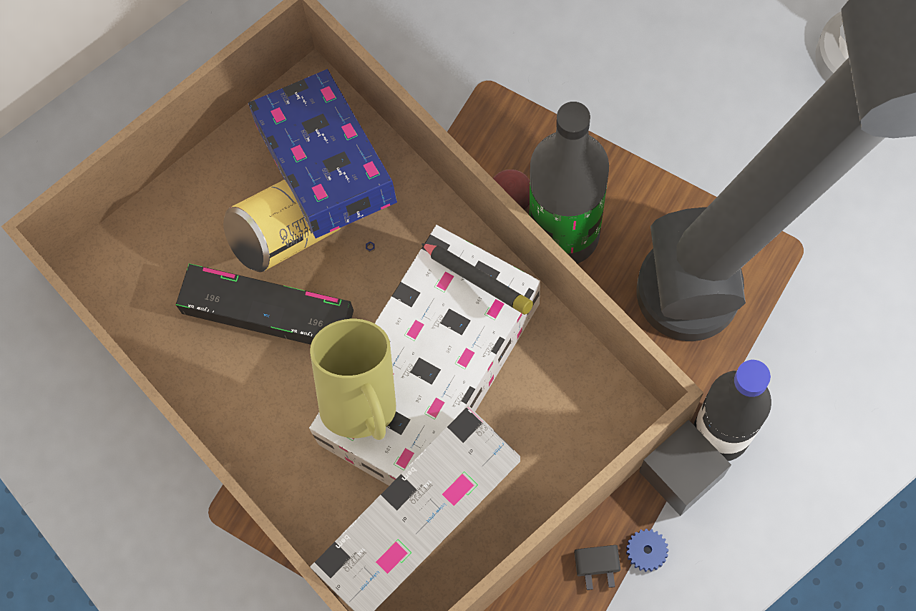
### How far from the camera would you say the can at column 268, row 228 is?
158 centimetres

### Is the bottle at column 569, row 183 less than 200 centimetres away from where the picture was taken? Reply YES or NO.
YES

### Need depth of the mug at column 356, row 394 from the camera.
145 centimetres

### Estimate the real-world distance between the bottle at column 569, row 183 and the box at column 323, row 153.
28 centimetres

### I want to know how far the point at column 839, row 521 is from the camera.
157 centimetres

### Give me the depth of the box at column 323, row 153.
160 centimetres

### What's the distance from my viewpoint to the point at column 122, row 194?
168 centimetres

